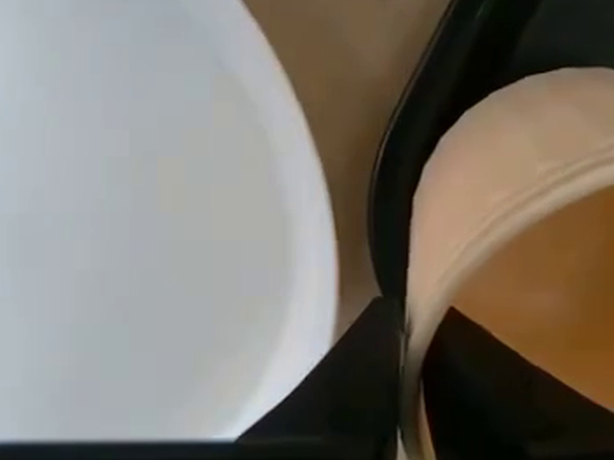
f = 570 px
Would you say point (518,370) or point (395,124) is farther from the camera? point (395,124)
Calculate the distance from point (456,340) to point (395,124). 9.9 centimeters
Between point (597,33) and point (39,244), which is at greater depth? point (39,244)
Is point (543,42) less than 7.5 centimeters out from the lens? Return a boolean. false
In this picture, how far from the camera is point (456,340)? 8.4 centimeters
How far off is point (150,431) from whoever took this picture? 23.6 centimeters
